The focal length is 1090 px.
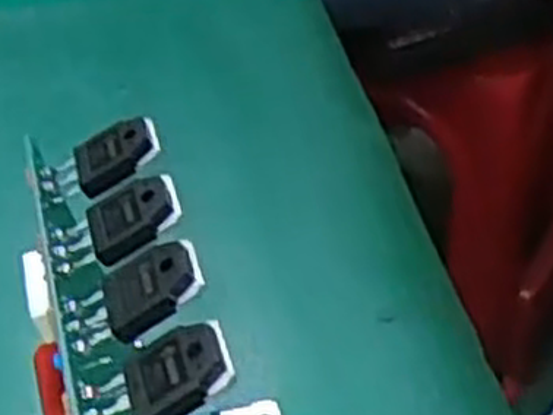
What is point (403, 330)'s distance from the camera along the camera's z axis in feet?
1.20

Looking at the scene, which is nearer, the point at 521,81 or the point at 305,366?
the point at 305,366

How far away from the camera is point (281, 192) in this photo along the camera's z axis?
0.43 meters

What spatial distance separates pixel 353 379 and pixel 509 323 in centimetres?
88.5

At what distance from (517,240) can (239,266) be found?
0.81 meters

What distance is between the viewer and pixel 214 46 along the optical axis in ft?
1.65

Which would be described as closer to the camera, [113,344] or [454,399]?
[113,344]

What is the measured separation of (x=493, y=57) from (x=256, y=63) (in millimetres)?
538

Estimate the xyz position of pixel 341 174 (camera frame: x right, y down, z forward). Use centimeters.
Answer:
(2.6, -1.3, 44.3)

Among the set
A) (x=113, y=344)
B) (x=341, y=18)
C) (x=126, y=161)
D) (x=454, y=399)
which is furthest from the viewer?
(x=341, y=18)

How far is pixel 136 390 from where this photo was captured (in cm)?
19.6

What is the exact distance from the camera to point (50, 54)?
497 mm

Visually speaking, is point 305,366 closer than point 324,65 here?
Yes

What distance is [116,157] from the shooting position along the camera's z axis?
0.790 feet

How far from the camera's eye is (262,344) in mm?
356

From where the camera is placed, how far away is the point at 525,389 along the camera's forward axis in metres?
1.25

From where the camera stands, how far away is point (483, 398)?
0.35 metres

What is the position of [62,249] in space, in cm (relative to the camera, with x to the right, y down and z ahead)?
(-4.6, 0.9, 23.1)

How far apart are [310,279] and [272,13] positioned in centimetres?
17.6

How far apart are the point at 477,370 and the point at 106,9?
0.27m

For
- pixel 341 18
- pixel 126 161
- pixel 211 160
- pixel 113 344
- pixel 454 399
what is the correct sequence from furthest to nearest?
1. pixel 341 18
2. pixel 211 160
3. pixel 454 399
4. pixel 126 161
5. pixel 113 344

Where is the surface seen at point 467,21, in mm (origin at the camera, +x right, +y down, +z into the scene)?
(166, -163, 955)

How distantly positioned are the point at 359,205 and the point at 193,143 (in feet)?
0.25
